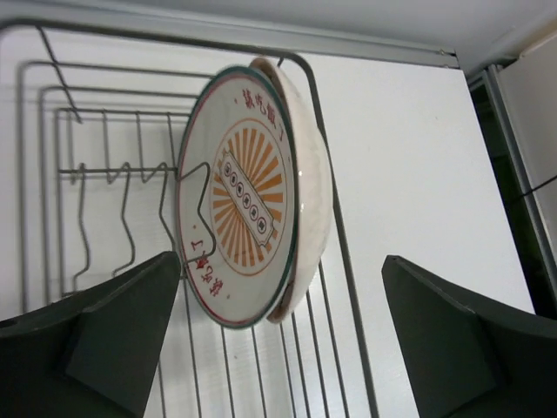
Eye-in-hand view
From the wrist camera view, is the divider prongs @ (124, 222) on the gripper's left side? (yes/no)
yes
Determine if the end effector, advanced 200 millimeters along its pointing direction, would still be short of the white sunburst plate @ (244, 196). (yes/no)
no
sideways move needed to align with the white sunburst plate @ (244, 196) (millimeters)? Tell me briefly.
Estimate: 28 millimeters to the left.
Along the approach axis only, how far from the fingertips to the divider prongs @ (124, 222) (millimeters)? Tell me briefly.
Still 134 millimeters.
